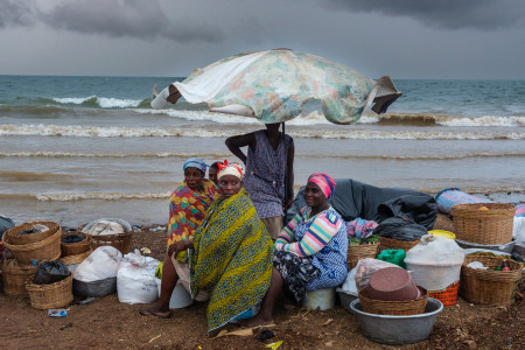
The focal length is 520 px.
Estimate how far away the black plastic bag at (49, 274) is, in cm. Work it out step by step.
Endpoints: (33, 277), (71, 272)
Real span ≈ 32.2 cm
Span in pixels = √((71 − 33)² + (277 − 272)²) = 38 px
Distance from the camera = focal length × real span / span in pixels = 520 × 32.2 / 38 = 440.6 cm
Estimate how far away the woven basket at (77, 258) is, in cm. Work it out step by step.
Endpoints: (59, 260), (91, 252)
Real span ≈ 30.8 cm
Span in pixels = √((91 − 59)² + (260 − 252)²) = 33 px
Distance from the camera = focal length × real span / span in pixels = 520 × 30.8 / 33 = 485.3 cm
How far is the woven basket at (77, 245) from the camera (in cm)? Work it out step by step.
Endpoints: (60, 243), (90, 243)
Real span ≈ 27.9 cm
Span in pixels = 90 − 60 = 30 px
Distance from the camera = focal length × real span / span in pixels = 520 × 27.9 / 30 = 483.6 cm
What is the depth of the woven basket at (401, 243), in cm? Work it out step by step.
Endpoints: (378, 239), (419, 242)
Real span ≈ 37.7 cm
Span in pixels = √((419 − 378)² + (242 − 239)²) = 41 px
Distance from the camera = focal length × real span / span in pixels = 520 × 37.7 / 41 = 478.1 cm
